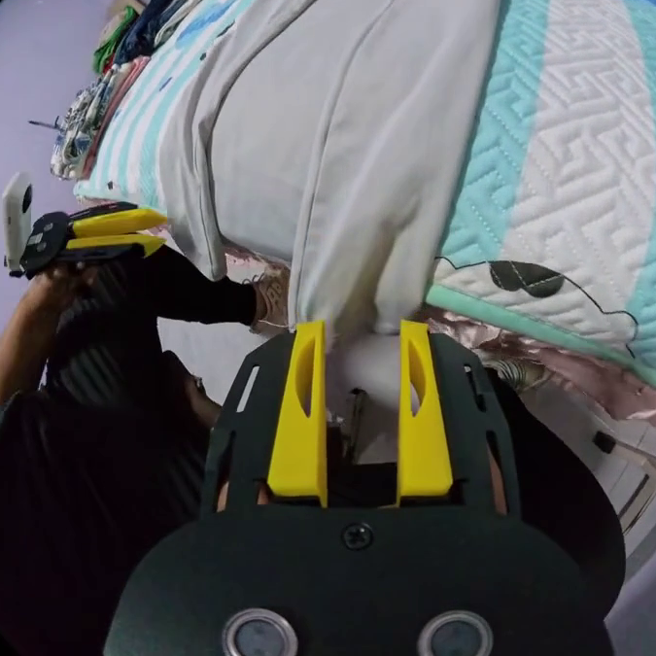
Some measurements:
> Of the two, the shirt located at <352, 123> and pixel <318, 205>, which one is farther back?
Pixel <318, 205>.
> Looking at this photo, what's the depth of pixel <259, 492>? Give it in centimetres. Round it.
About 6 centimetres.
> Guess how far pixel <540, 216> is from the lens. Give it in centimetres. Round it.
About 11 centimetres.
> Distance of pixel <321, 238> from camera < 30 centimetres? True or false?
True.
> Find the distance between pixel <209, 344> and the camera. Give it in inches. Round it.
About 46 inches.
